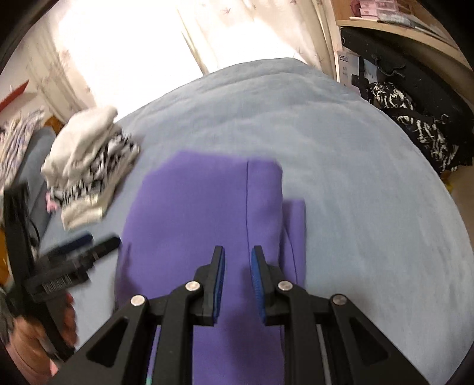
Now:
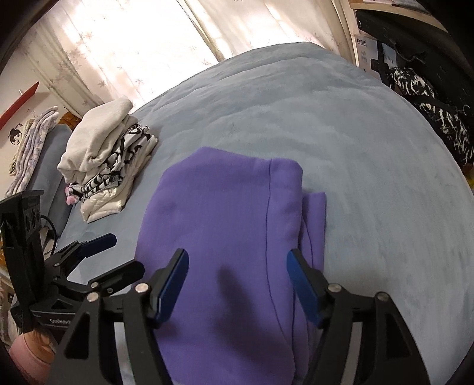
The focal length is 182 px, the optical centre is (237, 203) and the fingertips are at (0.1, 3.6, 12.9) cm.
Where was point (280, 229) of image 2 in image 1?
[261, 231]
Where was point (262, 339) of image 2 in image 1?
[251, 341]
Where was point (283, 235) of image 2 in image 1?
[265, 238]
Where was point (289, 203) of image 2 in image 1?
[268, 204]
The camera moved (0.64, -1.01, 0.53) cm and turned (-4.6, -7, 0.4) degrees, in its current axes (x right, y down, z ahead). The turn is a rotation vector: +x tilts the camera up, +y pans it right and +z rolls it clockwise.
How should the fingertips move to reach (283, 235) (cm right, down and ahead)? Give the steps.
Match in image 1: (265, 238)
Lens distortion: small
Corrected for the turn = (265, 238) rotated by (4.6, 7, -0.4) degrees = (288, 223)
Parallax in y = 223 - 235 = -12 px
Pixels from centre = 223 - 203 = 20 px
Depth = (focal length × move down - pixels from centre × move ahead) / parallax = (182 × (-1.01) - 20 × 0.53) / (-12) = (-183.82 - 10.6) / (-12) = -194.42 / (-12) = 16.2 cm
Right of the camera = (x - centre x) × depth / focal length = (283 - 237) × 16.2 / 182 = 4.1 cm
Down from the camera = (y - centre y) × depth / focal length = (235 - 203) × 16.2 / 182 = 2.8 cm
From the fingertips = (right, down, depth) - fingertips = (4.1, 2.8, 16.2) - (0.1, 3.6, 12.9) = (4.0, -0.8, 3.3) cm
Would the fingertips close on that exact spot? no
